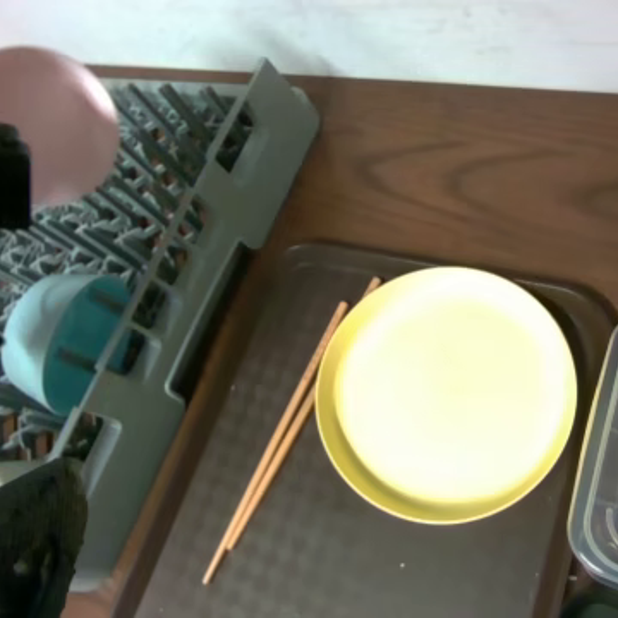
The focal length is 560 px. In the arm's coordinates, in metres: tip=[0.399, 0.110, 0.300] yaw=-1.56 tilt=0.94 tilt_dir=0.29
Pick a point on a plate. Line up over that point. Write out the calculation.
Plate: pixel (447, 393)
Where the gripper would land: (524, 562)
Gap right in the picture: about -0.041 m
Gap up in the picture: about 0.113 m
Picture right, in the arm's axes = (cos(yaw), sin(yaw)) = (cos(-1.56), sin(-1.56)) = (0.011, -1.000)
Picture up, in the arm's axes = (-sin(yaw), cos(yaw)) = (1.000, 0.011)
Move = gap right * picture right + gap up * picture up = -0.041 * (0.011, -1.000) + 0.113 * (1.000, 0.011) = (0.113, 0.042) m
Target = tip + move = (0.399, 0.110) + (0.113, 0.042) = (0.512, 0.152) m
Length of the move = sqrt(0.113^2 + 0.042^2) = 0.121 m
Lined up before the move (within 0.02 m)? 0.121 >= 0.02, so no
